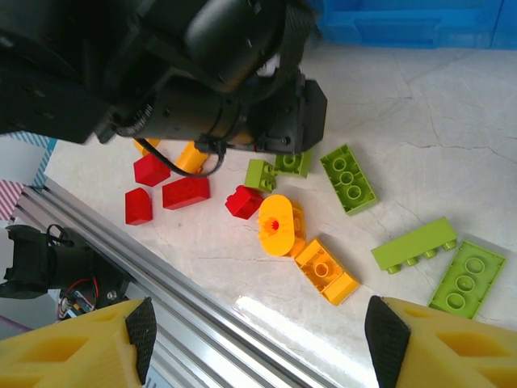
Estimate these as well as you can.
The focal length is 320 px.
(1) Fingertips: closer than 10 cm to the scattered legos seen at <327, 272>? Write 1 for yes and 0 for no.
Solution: 0
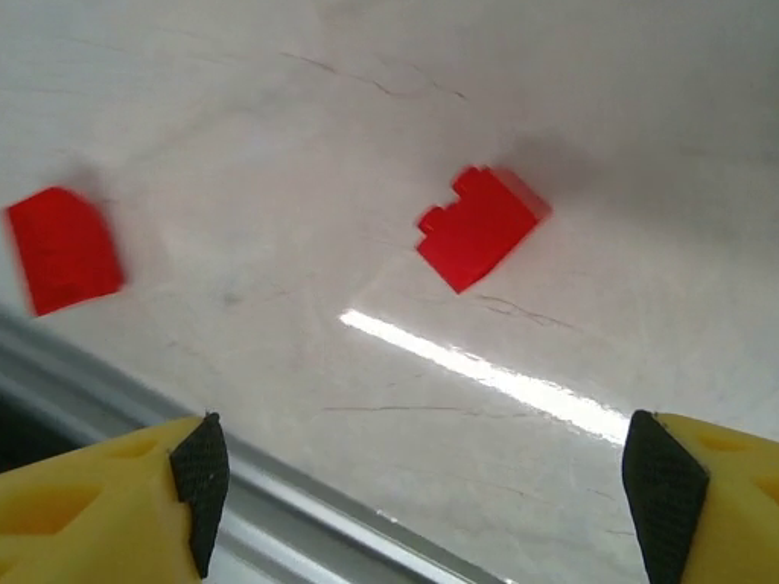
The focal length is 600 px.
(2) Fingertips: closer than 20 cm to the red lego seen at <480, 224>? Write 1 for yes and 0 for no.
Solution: 1
